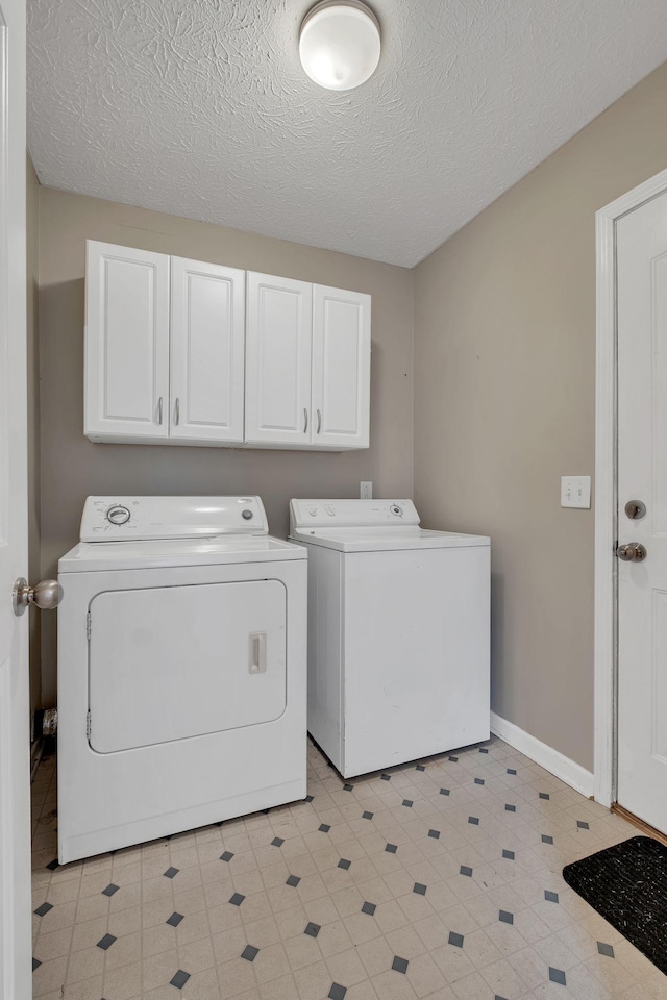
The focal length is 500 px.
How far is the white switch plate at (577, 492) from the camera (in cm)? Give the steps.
Opposite edges: (575, 475), (575, 509)
Actual size ≈ 12.5 cm
Size in the image = 509 − 475 = 34 px
Depth = focal length × actual size ÷ size in the image = 500 × 12.5 ÷ 34 = 183.8 cm
